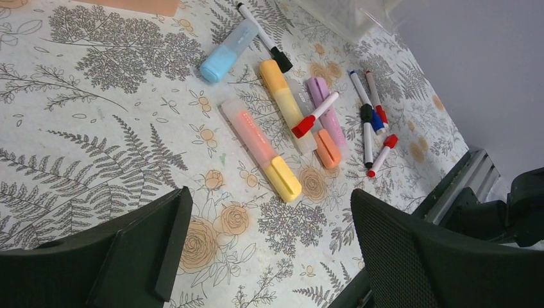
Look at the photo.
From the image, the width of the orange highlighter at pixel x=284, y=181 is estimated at 2 centimetres.
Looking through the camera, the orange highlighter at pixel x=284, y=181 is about 27 centimetres away.
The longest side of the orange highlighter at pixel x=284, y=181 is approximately 12 centimetres.
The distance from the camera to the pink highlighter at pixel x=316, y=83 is 36 centimetres.
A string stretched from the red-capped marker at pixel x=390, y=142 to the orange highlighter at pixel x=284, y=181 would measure 23 centimetres.
